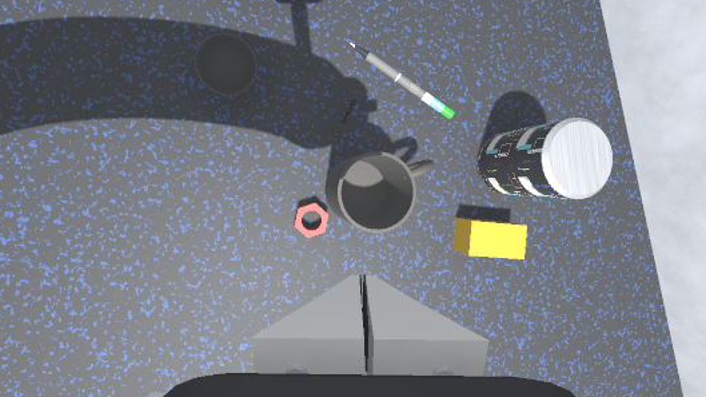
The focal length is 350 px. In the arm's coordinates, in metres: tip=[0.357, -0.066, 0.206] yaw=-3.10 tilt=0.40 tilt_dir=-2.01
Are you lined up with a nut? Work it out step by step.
Nut: pixel (318, 227)
Spot straight below the gripper: (310, 221)
Offset right in the image ~ 0.007 m
Offset up in the image ~ -0.004 m
Image right, in the arm's axes = (cos(yaw), sin(yaw)) = (cos(-3.10), sin(-3.10)) = (-0.999, -0.042)
Image up, in the arm's axes = (-sin(yaw), cos(yaw)) = (0.042, -0.999)
Move = offset right * image right + offset up * image up = 0.007 * (-0.999, -0.042) + (-0.004) * (0.042, -0.999) = (-0.007, 0.004) m
Target = tip + move = (0.357, -0.066) + (-0.007, 0.004) = (0.350, -0.062) m
Length of the move = sqrt((-0.007)**2 + 0.004**2) = 0.008 m
Lined up (within 0.02 m)? 0.008 < 0.02, so yes
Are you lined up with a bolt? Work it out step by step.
Bolt: pixel (344, 118)
Spot straight below the gripper: (310, 221)
Offset right in the image ~ 0.036 m
Offset up in the image ~ 0.112 m
Image right, in the arm's axes = (cos(yaw), sin(yaw)) = (cos(-3.10), sin(-3.10)) = (-0.999, -0.042)
Image up, in the arm's axes = (-sin(yaw), cos(yaw)) = (0.042, -0.999)
Move = offset right * image right + offset up * image up = 0.036 * (-0.999, -0.042) + 0.112 * (0.042, -0.999) = (-0.031, -0.113) m
Target = tip + move = (0.357, -0.066) + (-0.031, -0.113) = (0.326, -0.179) m
Length of the move = sqrt((-0.031)**2 + (-0.113)**2) = 0.117 m
Lined up (within 0.02 m)? 0.117 >= 0.02, so no
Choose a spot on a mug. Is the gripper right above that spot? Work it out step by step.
Mug: pixel (374, 190)
Spot straight below the gripper: (310, 221)
Offset right in the image ~ 0.070 m
Offset up in the image ~ 0.034 m
Image right, in the arm's axes = (cos(yaw), sin(yaw)) = (cos(-3.10), sin(-3.10)) = (-0.999, -0.042)
Image up, in the arm's axes = (-sin(yaw), cos(yaw)) = (0.042, -0.999)
Move = offset right * image right + offset up * image up = 0.070 * (-0.999, -0.042) + 0.034 * (0.042, -0.999) = (-0.069, -0.037) m
Target = tip + move = (0.357, -0.066) + (-0.069, -0.037) = (0.288, -0.103) m
Length of the move = sqrt((-0.069)**2 + (-0.037)**2) = 0.078 m
Lined up (within 0.02 m)? 0.078 >= 0.02, so no
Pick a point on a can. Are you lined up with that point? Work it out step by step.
Can: pixel (547, 161)
Spot straight below the gripper: (310, 221)
Offset right in the image ~ 0.200 m
Offset up in the image ~ 0.063 m
Image right, in the arm's axes = (cos(yaw), sin(yaw)) = (cos(-3.10), sin(-3.10)) = (-0.999, -0.042)
Image up, in the arm's axes = (-sin(yaw), cos(yaw)) = (0.042, -0.999)
Move = offset right * image right + offset up * image up = 0.200 * (-0.999, -0.042) + 0.063 * (0.042, -0.999) = (-0.197, -0.071) m
Target = tip + move = (0.357, -0.066) + (-0.197, -0.071) = (0.160, -0.137) m
Length of the move = sqrt((-0.197)**2 + (-0.071)**2) = 0.209 m
Lined up (within 0.02 m)? 0.209 >= 0.02, so no
